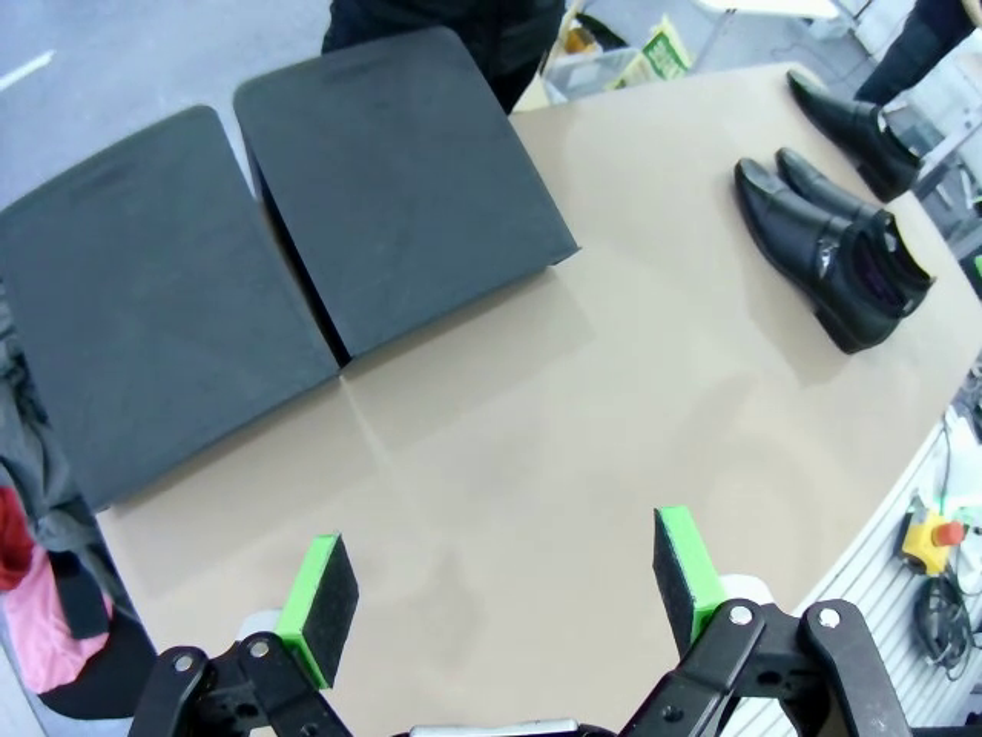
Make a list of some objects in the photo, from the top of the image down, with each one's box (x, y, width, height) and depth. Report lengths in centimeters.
1. black leather shoe: [787, 71, 134, 130]; 66.4 cm
2. black leather shoe: [776, 147, 157, 168]; 61.2 cm
3. black leather shoe: [735, 158, 170, 195]; 53.4 cm

